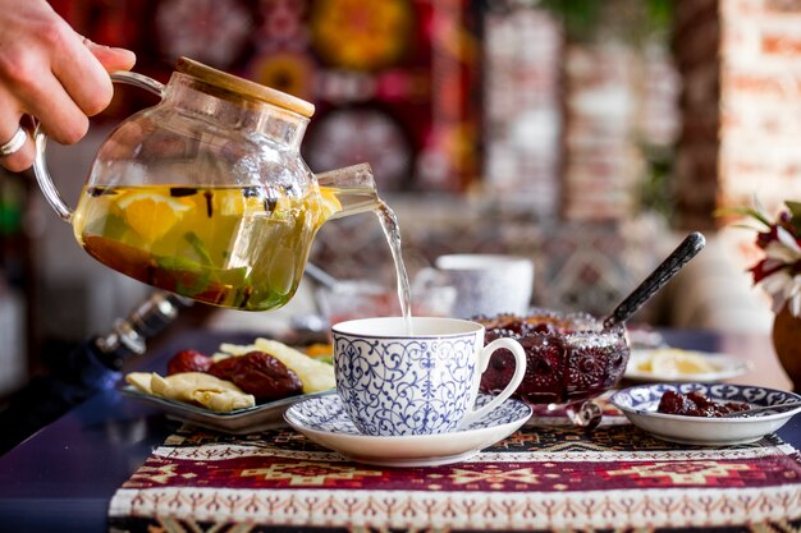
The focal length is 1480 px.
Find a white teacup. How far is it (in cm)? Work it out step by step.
Pixel: (416, 373)
Edge pixels: (337, 373), (523, 373)
Span in the image = 523 - 337 = 186 px
True span ~ 11.3 cm
Depth = focal length * true span / span in the image = 1480 * 11.3 / 186 = 89.9 cm
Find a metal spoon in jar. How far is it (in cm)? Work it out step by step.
Pixel: (657, 279)
Edge pixels: (605, 327), (703, 235)
Span in the image = sqrt((703 - 605)**2 + (327 - 235)**2) = 134 px
True span ~ 9.2 cm
Depth = focal length * true span / span in the image = 1480 * 9.2 / 134 = 101.6 cm
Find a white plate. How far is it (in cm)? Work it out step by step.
Pixel: (402, 449)
Edge pixels: (287, 421), (515, 431)
Span in the image = sqrt((515 - 287)**2 + (431 - 421)**2) = 228 px
True span ~ 13.7 cm
Depth = focal length * true span / span in the image = 1480 * 13.7 / 228 = 88.9 cm
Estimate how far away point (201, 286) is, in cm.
93.4
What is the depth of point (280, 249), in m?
0.944
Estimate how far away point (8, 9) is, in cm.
93.5
